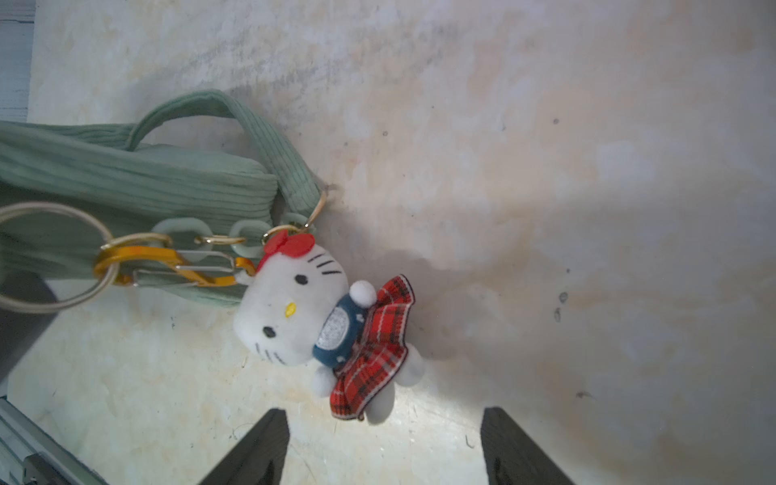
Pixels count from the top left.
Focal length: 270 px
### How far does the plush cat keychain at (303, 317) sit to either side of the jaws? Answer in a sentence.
The TCP must translate sideways to align with the plush cat keychain at (303, 317), by 0.034 meters left.

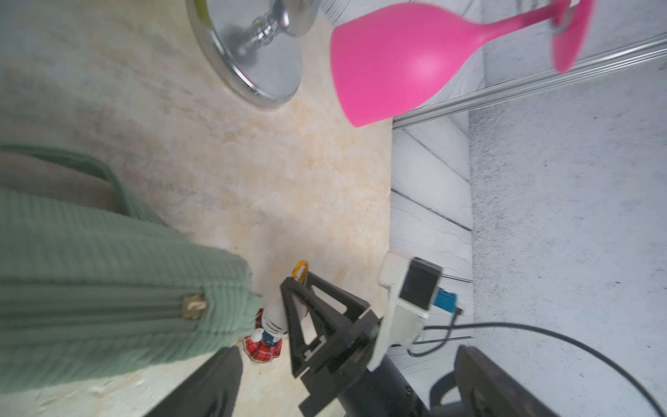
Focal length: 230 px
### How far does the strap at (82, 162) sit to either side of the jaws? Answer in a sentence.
The TCP must translate sideways to align with the strap at (82, 162), by 0.183 meters left.

